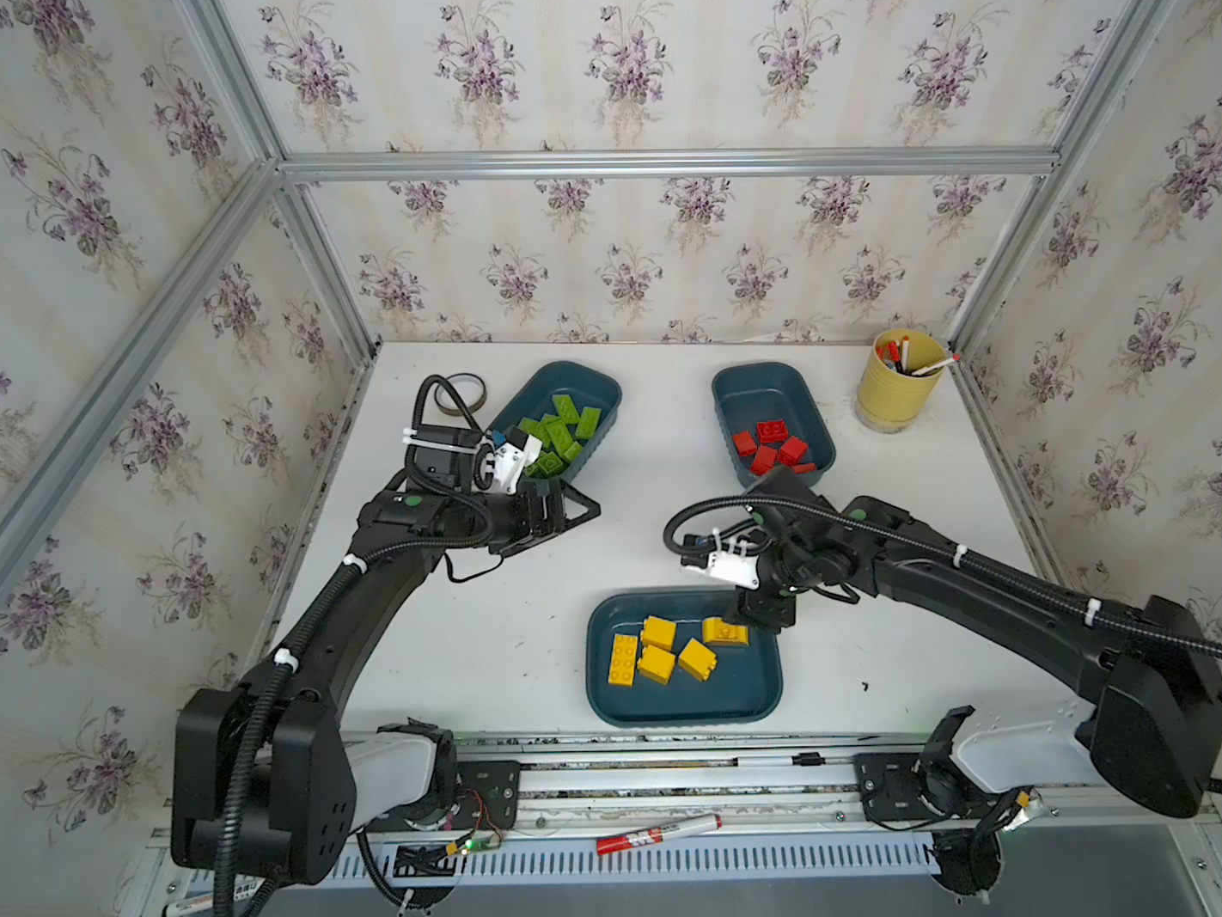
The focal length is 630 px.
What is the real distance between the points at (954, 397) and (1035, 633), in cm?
79.1
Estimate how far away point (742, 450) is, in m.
1.054
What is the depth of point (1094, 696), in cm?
44.5
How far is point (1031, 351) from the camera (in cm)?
108.7
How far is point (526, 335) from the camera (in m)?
1.251
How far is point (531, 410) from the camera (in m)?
1.107
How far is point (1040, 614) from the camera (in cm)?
46.9
